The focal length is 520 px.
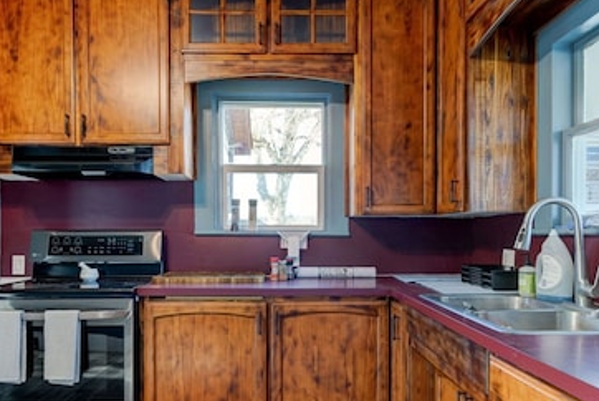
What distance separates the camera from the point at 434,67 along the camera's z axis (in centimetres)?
272

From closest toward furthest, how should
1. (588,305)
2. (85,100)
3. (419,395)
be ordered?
(588,305)
(419,395)
(85,100)

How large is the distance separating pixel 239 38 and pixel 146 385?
1829mm

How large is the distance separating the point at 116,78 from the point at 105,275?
3.67ft

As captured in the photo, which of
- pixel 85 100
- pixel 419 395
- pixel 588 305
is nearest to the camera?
pixel 588 305

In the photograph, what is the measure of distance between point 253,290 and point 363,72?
1.27m

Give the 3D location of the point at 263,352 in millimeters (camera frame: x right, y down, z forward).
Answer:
(-172, 739, 2459)

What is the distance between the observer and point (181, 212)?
312 cm

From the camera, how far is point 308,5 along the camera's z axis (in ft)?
9.23

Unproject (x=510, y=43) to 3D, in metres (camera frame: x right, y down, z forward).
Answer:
(0.97, -0.71, 2.41)

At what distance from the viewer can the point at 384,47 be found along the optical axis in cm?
277

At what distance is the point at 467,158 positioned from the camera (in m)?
2.42

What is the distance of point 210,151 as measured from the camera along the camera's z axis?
3094 mm

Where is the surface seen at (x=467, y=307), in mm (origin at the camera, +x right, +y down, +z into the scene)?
(618, 394, 1864)

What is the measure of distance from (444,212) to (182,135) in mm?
1431

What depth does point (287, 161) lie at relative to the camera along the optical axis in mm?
3165

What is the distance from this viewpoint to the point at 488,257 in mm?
2815

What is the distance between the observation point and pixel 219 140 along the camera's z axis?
312 cm

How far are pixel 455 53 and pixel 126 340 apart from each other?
2.07 m

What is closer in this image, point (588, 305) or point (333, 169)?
point (588, 305)

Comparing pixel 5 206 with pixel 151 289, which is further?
pixel 5 206

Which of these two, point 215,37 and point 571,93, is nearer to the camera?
point 571,93

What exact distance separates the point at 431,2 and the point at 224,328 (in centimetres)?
198
